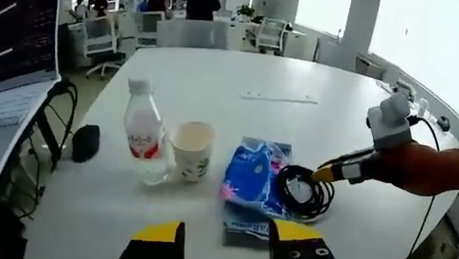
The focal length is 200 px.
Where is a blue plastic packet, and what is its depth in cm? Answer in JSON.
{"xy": [255, 164], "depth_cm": 33.5}
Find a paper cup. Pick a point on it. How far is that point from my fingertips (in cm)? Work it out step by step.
Where the fingertips would meet: pixel (223, 212), depth ≈ 12.4 cm
Paper cup: pixel (193, 138), depth ≈ 30.5 cm
Ahead = object depth - fingertip depth = 30.5 - 12.4 = 18.1 cm
Right of the fingertips ≈ -4.9 cm
Down from the fingertips ≈ -4.4 cm
Total distance = √(ahead² + right² + down²) = √(18.1² + (-4.9)² + (-4.4)²) = 19.3 cm
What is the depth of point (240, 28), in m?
3.106
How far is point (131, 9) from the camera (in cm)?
281.8
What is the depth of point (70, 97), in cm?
182.8
